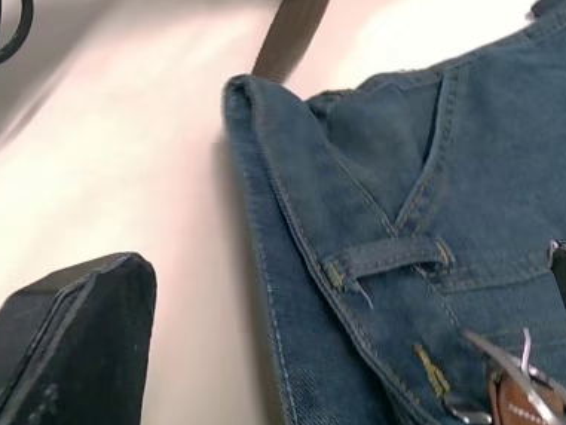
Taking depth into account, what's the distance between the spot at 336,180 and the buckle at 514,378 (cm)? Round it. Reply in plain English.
Roughly 11 cm in a straight line.

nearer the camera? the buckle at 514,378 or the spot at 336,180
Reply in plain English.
That's the buckle at 514,378.

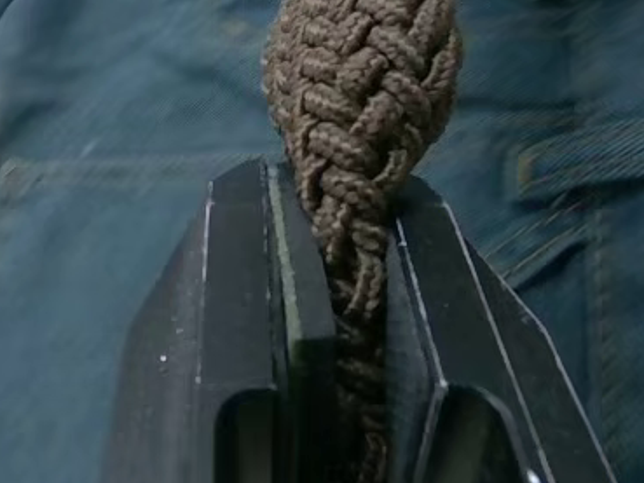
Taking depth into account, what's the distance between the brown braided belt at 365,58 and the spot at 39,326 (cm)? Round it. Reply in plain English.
Roughly 19 cm in a straight line.

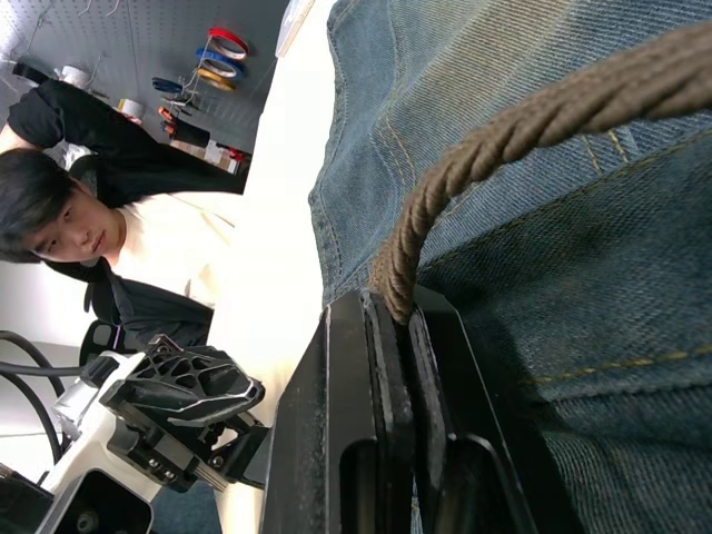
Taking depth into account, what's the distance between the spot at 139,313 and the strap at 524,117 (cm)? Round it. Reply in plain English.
Roughly 99 cm in a straight line.

